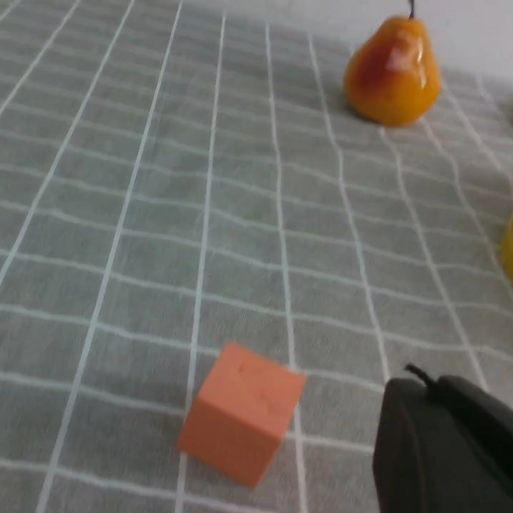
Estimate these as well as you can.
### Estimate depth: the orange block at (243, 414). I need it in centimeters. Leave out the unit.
24.1

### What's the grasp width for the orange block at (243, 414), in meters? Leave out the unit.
0.035

